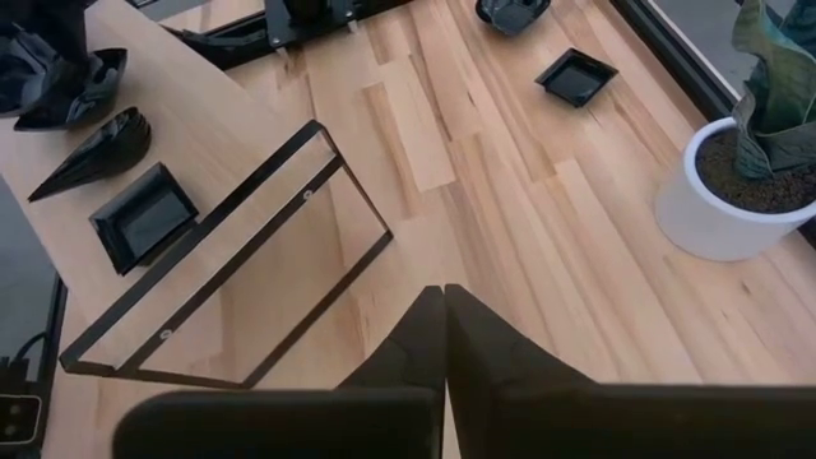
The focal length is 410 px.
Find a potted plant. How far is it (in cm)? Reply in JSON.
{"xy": [737, 196], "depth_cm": 29.7}
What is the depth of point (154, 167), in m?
0.297
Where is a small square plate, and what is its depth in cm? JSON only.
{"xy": [576, 77], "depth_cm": 45.3}
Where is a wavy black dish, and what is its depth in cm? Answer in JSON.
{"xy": [111, 152], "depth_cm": 31.1}
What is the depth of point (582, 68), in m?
0.456
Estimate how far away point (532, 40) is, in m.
0.498
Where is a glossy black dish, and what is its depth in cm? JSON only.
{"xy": [148, 216], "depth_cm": 28.7}
